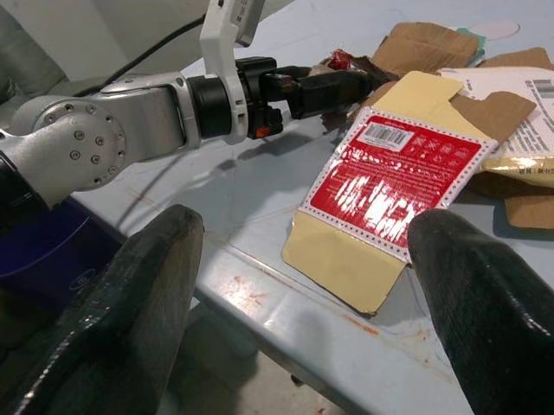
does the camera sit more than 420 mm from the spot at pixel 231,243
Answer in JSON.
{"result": false}
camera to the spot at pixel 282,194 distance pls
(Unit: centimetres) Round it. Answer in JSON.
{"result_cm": 26}
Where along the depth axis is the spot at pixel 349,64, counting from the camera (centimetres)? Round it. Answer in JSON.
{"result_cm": 30}
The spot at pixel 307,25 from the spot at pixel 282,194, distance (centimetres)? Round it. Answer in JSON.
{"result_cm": 36}
